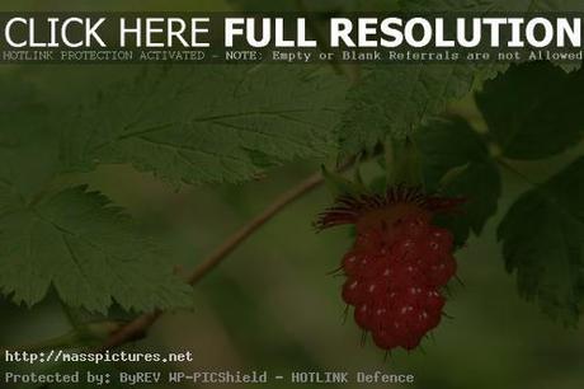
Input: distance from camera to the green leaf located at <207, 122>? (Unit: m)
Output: The distance from the camera to the green leaf located at <207, 122> is 0.230 m.
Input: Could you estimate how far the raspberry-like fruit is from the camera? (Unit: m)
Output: The distance from the camera to the raspberry-like fruit is 0.224 m.
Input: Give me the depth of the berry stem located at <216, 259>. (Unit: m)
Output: The depth of the berry stem located at <216, 259> is 0.246 m.
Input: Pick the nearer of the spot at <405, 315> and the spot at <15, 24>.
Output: Between the spot at <405, 315> and the spot at <15, 24>, the one more in the foreground is the spot at <405, 315>.
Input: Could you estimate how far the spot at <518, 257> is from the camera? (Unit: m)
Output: The spot at <518, 257> sits 0.230 m from the camera.
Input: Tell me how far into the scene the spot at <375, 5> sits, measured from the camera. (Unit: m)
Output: From the viewpoint of this photo, the spot at <375, 5> is 0.254 m away.
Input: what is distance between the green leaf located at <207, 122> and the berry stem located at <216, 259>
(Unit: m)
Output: The 3D distance between the green leaf located at <207, 122> and the berry stem located at <216, 259> comes to 0.025 m.
